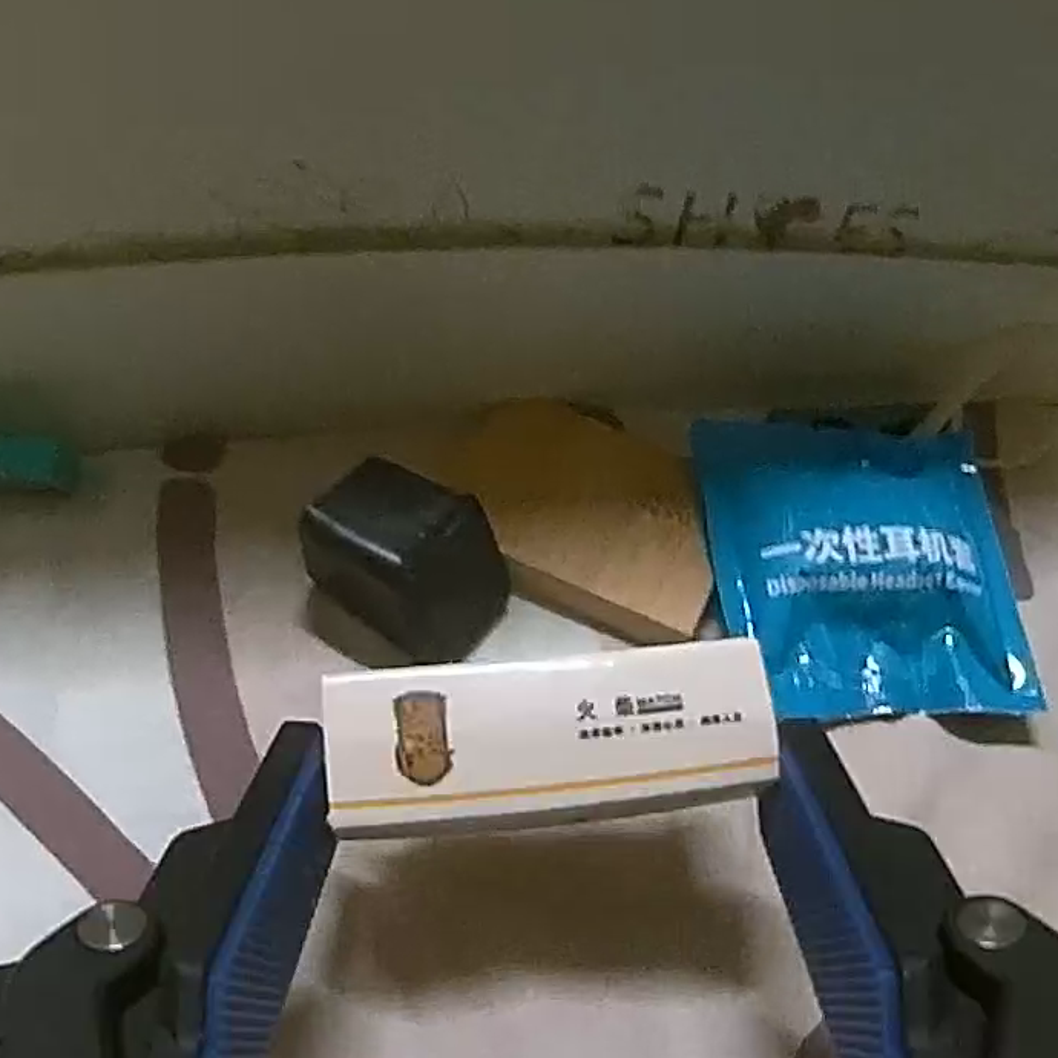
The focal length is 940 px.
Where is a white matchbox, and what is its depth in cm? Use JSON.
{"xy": [548, 749], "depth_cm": 10.6}
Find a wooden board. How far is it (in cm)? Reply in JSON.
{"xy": [598, 511], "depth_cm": 17.8}
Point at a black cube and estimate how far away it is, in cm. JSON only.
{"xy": [407, 557], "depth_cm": 14.8}
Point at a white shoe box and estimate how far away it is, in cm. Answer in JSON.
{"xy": [506, 97], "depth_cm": 14.0}
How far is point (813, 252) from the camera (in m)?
0.175
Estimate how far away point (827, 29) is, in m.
0.137
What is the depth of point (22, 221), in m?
0.138
